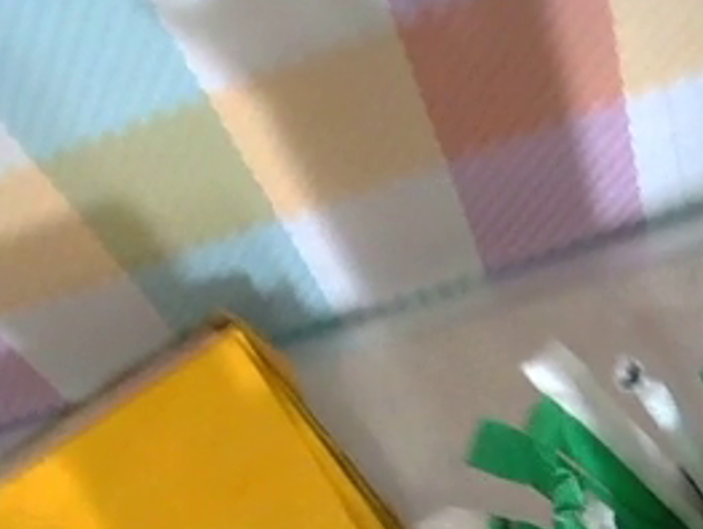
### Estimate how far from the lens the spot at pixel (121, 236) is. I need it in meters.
0.531

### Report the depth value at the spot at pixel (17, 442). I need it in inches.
24.8

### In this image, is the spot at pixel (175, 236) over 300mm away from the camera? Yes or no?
Yes.

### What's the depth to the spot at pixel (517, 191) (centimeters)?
54.9

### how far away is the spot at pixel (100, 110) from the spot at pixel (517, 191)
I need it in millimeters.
213

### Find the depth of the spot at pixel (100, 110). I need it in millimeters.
471

